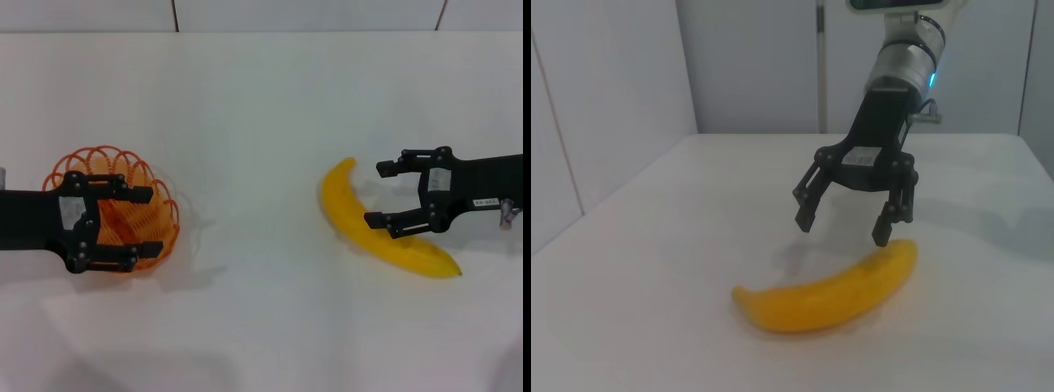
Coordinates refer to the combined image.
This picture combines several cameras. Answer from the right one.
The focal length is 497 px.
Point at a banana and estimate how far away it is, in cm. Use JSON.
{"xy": [829, 295], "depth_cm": 40.4}
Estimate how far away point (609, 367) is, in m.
0.40
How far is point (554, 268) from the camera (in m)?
0.54
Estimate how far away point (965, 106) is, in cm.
82.5
